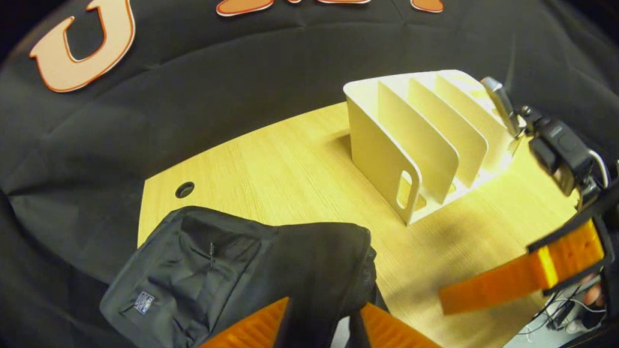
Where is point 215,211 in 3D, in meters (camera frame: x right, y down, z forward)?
(-0.151, 0.065, 0.361)

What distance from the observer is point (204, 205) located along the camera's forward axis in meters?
0.503

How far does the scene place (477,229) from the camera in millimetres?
362

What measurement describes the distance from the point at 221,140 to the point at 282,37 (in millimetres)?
350

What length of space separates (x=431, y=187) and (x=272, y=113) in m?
0.454

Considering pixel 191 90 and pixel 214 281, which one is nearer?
pixel 214 281

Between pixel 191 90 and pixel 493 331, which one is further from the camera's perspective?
pixel 191 90

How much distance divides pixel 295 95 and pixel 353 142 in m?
0.257

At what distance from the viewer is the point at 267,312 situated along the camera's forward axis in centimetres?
11.2

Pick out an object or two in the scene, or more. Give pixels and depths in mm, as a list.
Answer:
- bookshelf (429, 137): 361 mm
- worktop (286, 167): 547 mm
- schoolbag (189, 280): 289 mm

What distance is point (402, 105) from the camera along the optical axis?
15.47 inches

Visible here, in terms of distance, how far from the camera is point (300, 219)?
17.30 inches

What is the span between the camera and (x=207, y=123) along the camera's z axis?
57.2 cm

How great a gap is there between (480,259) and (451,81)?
0.427m

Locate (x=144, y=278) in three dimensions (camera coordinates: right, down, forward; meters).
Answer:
(-0.273, 0.179, 0.287)

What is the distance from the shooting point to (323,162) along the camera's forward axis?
0.542 metres

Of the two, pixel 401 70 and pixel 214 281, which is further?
pixel 401 70

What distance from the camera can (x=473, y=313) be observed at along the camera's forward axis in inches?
9.96
